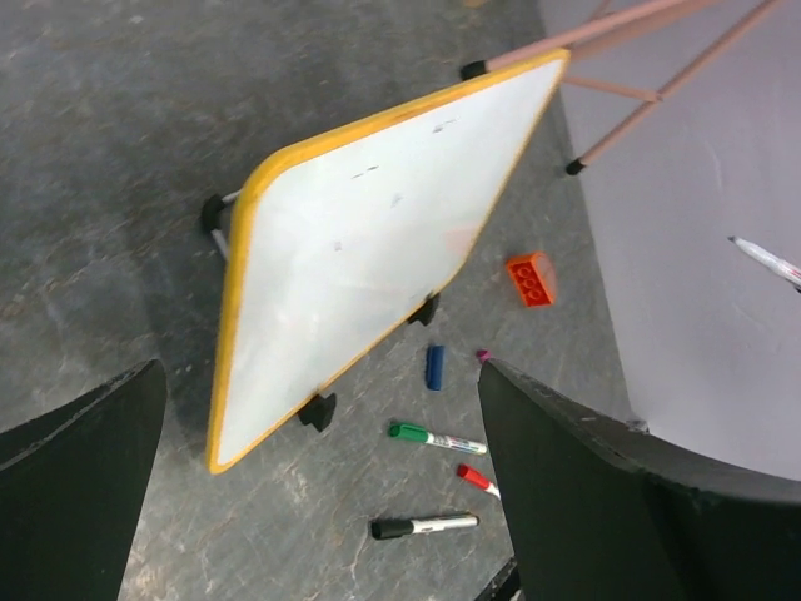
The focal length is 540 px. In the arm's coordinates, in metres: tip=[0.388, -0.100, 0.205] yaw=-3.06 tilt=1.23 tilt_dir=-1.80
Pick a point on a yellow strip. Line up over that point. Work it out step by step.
Yellow strip: pixel (303, 150)
Where the gripper would land: (91, 401)
Offset right in the picture ≈ 0.007 m
Offset up in the picture ≈ 0.077 m
Picture right, in the arm's axes = (cos(yaw), sin(yaw)) = (cos(-3.06), sin(-3.06)) = (-0.997, -0.082)
Picture up, in the arm's axes = (-sin(yaw), cos(yaw)) = (0.082, -0.997)
Move = offset right × picture right + offset up × picture up = 0.007 × (-0.997, -0.082) + 0.077 × (0.082, -0.997) = (-0.001, -0.077) m
Target = tip + move = (0.388, -0.100) + (-0.001, -0.077) = (0.387, -0.177) m
Length of the move = √((-0.001)² + (-0.077)²) = 0.077 m
Already lined up (within 0.02 m)? 0.077 ≥ 0.02, so no
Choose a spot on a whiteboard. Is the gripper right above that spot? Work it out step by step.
Whiteboard: pixel (362, 209)
Where the gripper would land: (91, 401)
Offset right in the picture ≈ 0.067 m
Offset up in the picture ≈ 0.083 m
Picture right, in the arm's axes = (cos(yaw), sin(yaw)) = (cos(-3.06), sin(-3.06)) = (-0.997, -0.082)
Picture up, in the arm's axes = (-sin(yaw), cos(yaw)) = (0.082, -0.997)
Move = offset right × picture right + offset up × picture up = 0.067 × (-0.997, -0.082) + 0.083 × (0.082, -0.997) = (-0.060, -0.088) m
Target = tip + move = (0.388, -0.100) + (-0.060, -0.088) = (0.328, -0.188) m
Length of the move = √((-0.060)² + (-0.088)²) = 0.107 m
Lined up (within 0.02 m)? 0.107 ≥ 0.02, so no
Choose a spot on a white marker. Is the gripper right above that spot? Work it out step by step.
White marker: pixel (779, 266)
Where the gripper would land: (91, 401)
Offset right in the picture ≈ 0.335 m
Offset up in the picture ≈ 0.085 m
Picture right, in the arm's axes = (cos(yaw), sin(yaw)) = (cos(-3.06), sin(-3.06)) = (-0.997, -0.082)
Picture up, in the arm's axes = (-sin(yaw), cos(yaw)) = (0.082, -0.997)
Move = offset right × picture right + offset up × picture up = 0.335 × (-0.997, -0.082) + 0.085 × (0.082, -0.997) = (-0.327, -0.112) m
Target = tip + move = (0.388, -0.100) + (-0.327, -0.112) = (0.061, -0.212) m
Length of the move = √((-0.327)² + (-0.112)²) = 0.346 m
Lined up (within 0.02 m)? 0.346 ≥ 0.02, so no
